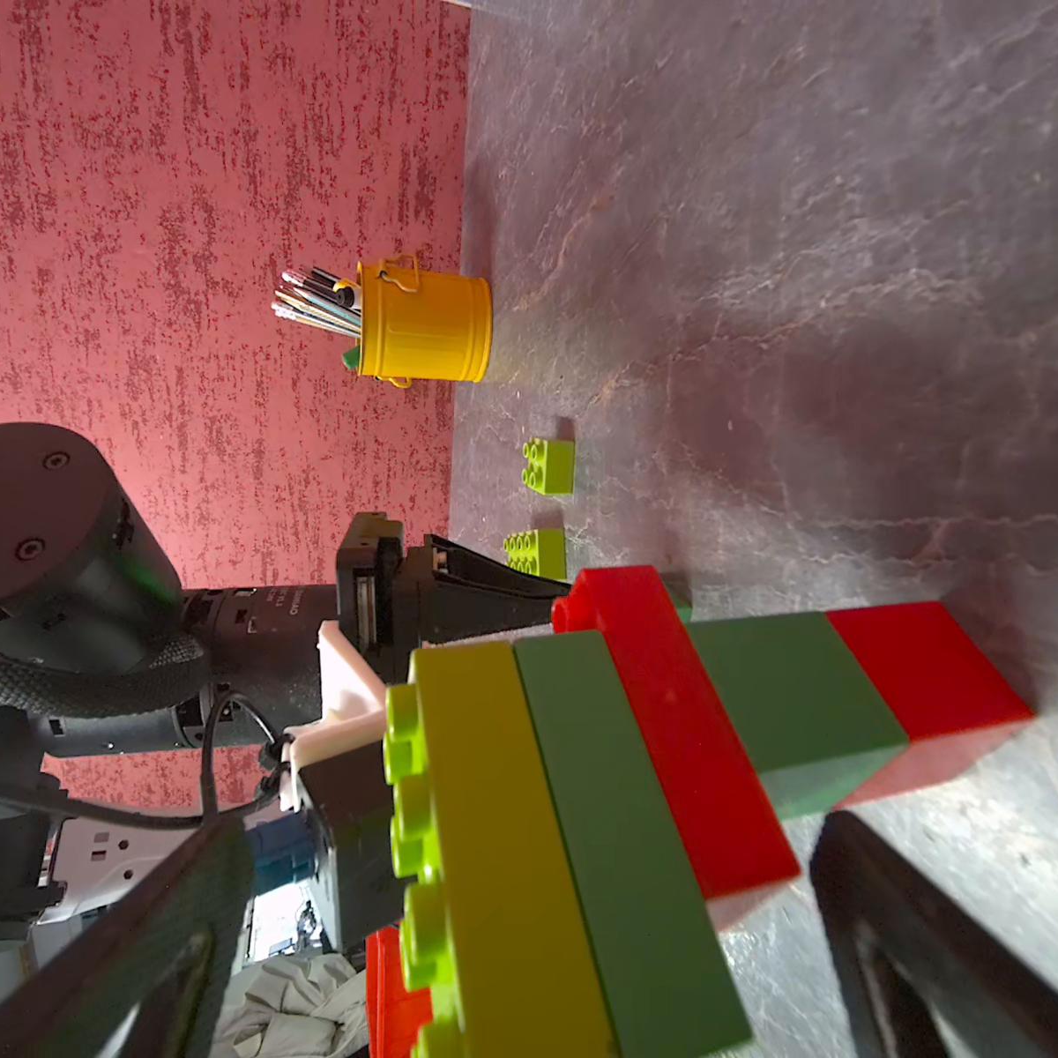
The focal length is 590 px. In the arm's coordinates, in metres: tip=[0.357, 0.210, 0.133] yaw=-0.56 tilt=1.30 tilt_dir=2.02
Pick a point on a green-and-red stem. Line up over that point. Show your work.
Green-and-red stem: pixel (793, 698)
Spot straight below the gripper: (1044, 779)
Gap right in the image ≈ -0.009 m
Gap up in the image ≈ 0.018 m
Image right, in the arm's axes = (cos(yaw), sin(yaw)) = (cos(-0.56), sin(-0.56)) = (0.847, -0.531)
Image up, in the arm's axes = (-sin(yaw), cos(yaw)) = (0.531, 0.847)
Move = gap right × image right + gap up × image up = -0.009 × (0.847, -0.531) + 0.018 × (0.531, 0.847) = (0.002, 0.020) m
Goal = tip + move = (0.357, 0.210) + (0.002, 0.020) = (0.359, 0.230) m
Distance to move = √(0.002² + 0.020²) = 0.02010 m
Lined up before moving (within 0.02 m)? 0.02010 ≥ 0.02, so no
